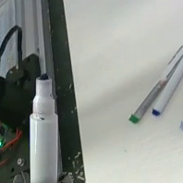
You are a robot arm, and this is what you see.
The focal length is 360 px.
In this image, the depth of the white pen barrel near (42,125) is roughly 116 millimetres.
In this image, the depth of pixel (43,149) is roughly 116 millimetres.
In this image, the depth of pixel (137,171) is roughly 382 millimetres.
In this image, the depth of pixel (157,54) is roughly 435 millimetres.
